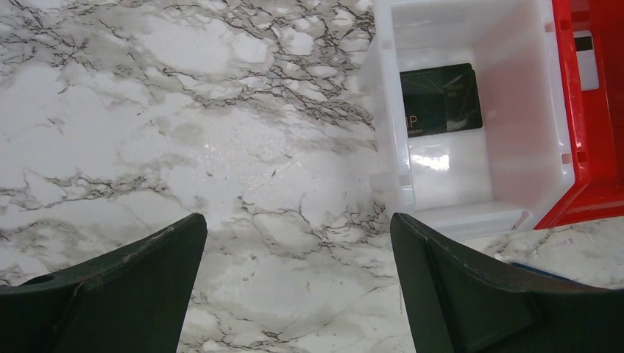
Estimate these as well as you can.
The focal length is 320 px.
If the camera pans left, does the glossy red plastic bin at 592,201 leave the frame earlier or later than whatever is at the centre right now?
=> earlier
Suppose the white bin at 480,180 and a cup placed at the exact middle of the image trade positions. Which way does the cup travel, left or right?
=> right
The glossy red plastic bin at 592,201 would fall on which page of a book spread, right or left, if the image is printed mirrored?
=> left
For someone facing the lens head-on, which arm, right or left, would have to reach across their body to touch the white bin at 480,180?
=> right
